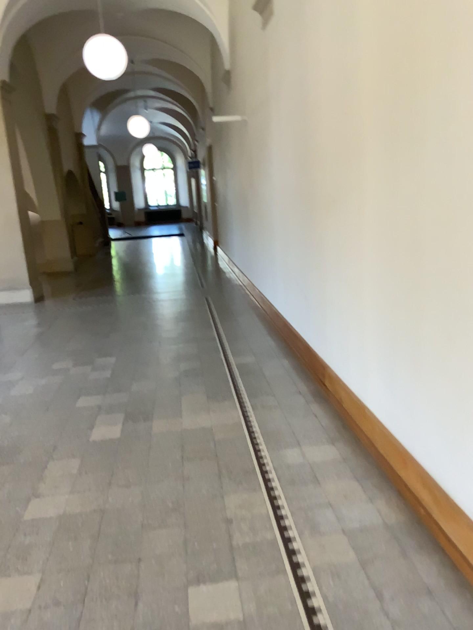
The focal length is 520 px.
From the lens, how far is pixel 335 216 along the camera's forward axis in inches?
130

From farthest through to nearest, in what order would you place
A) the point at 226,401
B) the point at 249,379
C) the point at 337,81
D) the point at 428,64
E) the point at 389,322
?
the point at 249,379 → the point at 226,401 → the point at 337,81 → the point at 389,322 → the point at 428,64

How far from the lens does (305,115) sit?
3721 mm

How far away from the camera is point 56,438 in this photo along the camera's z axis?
3361 millimetres

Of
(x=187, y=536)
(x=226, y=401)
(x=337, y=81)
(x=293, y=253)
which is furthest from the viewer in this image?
(x=293, y=253)

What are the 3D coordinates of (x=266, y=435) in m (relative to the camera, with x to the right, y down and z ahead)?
(0.19, 0.79, 3.21)

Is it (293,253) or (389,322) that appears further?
(293,253)

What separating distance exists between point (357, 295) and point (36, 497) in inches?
81.3

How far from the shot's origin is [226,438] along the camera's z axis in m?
3.22

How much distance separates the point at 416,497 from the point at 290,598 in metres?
0.77

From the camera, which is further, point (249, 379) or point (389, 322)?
point (249, 379)

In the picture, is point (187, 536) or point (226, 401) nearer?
point (187, 536)

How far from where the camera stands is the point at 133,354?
495 centimetres

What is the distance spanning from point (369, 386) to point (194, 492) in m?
1.14

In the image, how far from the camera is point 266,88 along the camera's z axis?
4.84 meters

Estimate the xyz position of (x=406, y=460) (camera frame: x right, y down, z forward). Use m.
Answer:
(0.82, 0.73, 2.51)

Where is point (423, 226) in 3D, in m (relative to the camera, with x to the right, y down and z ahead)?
(0.78, -0.34, 2.15)

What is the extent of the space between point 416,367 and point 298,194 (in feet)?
7.12

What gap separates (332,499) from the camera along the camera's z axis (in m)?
2.51

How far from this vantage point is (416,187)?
7.17 ft

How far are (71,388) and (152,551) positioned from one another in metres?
2.22

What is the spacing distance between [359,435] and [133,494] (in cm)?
133

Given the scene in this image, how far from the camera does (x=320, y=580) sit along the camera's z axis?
2008mm
